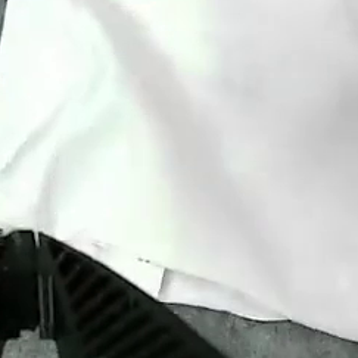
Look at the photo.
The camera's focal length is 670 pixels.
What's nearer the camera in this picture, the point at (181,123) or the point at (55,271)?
Closer: the point at (55,271)
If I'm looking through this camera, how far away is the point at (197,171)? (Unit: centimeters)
Looks like 22.3 cm.
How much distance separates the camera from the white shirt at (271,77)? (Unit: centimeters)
22.3 cm or so.
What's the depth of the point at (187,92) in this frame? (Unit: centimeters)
The point at (187,92) sits about 22.0 cm away.
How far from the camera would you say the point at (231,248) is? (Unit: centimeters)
The camera is 22.6 cm from the point at (231,248).
